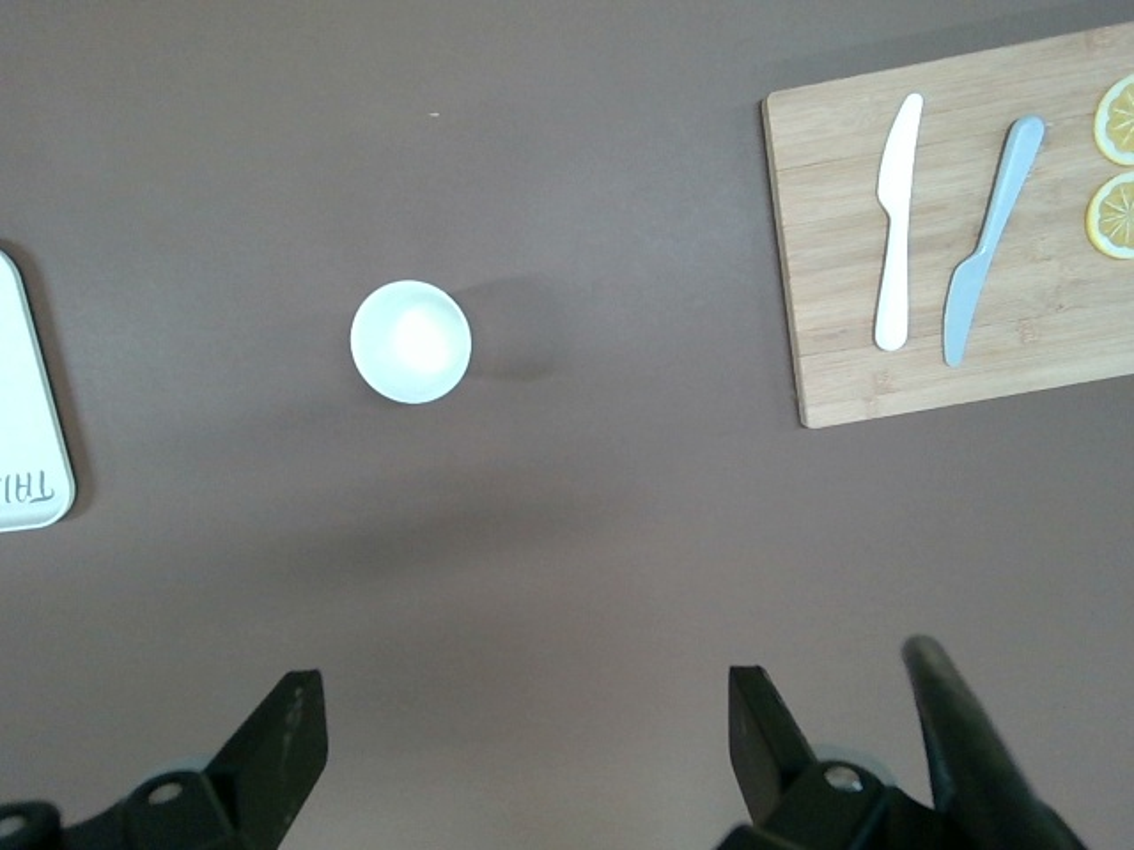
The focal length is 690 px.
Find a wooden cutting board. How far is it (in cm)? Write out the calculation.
Pixel: (957, 232)
Edges: (939, 61), (995, 396)
Size in pixels = √((995 - 939)² + (396 - 61)²) = 340 px
Physical size ≈ 23.7 cm
Depth = focal length × physical size / size in pixels = 690 × 23.7 / 340 = 48.1 cm
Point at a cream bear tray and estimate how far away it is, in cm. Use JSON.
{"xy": [27, 445], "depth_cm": 52.7}
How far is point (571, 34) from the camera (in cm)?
47.4
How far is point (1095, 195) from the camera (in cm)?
47.3
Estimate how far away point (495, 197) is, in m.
0.494
